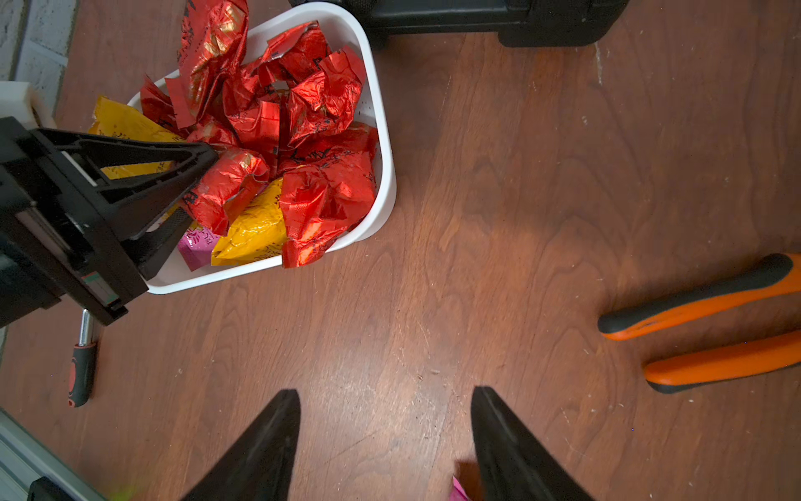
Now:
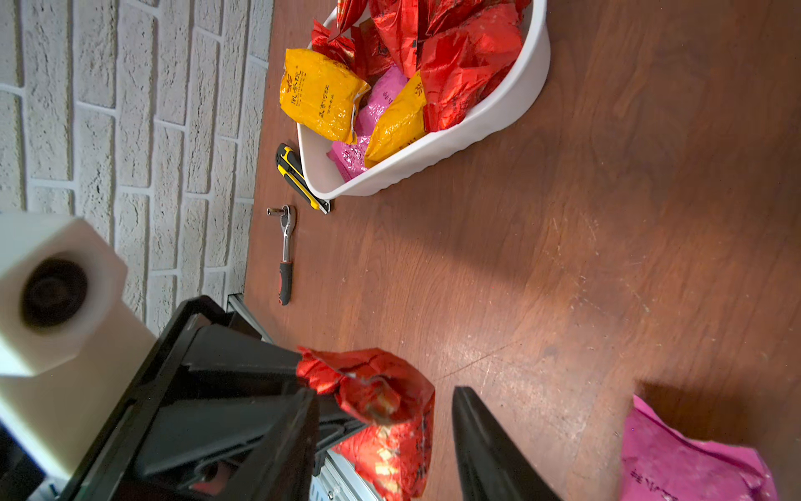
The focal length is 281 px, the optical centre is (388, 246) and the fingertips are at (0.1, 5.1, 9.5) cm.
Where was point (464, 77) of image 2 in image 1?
[323, 226]
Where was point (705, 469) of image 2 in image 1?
out of view
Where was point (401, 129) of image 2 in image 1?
[258, 235]
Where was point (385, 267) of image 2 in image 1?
[237, 358]
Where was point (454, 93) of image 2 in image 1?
[313, 236]
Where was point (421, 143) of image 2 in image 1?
[278, 263]
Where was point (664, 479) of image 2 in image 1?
out of view
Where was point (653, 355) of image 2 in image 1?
[465, 438]
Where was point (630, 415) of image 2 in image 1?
[450, 494]
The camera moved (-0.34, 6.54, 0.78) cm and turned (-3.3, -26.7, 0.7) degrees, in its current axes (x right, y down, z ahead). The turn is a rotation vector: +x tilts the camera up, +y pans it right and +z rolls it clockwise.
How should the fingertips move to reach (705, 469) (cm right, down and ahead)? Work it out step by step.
In image 1: out of view, so can't triangulate
Depth: about 12.7 cm
Right of the camera: about 14.3 cm
Down from the camera: about 9.4 cm
Offset = (right, down, depth) - fingertips = (14.3, 9.4, 12.7) - (0.1, 5.1, 9.5) = (14.2, 4.3, 3.2) cm
If I closed now, would that point be between the fingertips? no
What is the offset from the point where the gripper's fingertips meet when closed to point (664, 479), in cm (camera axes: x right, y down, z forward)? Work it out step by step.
In image 1: out of view, so can't triangulate
Depth: about 13.6 cm
Right of the camera: about 13.4 cm
Down from the camera: about 10.5 cm
Offset = (right, down, depth) - fingertips = (13.4, 10.5, 13.6) - (0.1, 5.1, 9.5) = (13.3, 5.4, 4.1) cm
If I closed now, would that point be between the fingertips? no
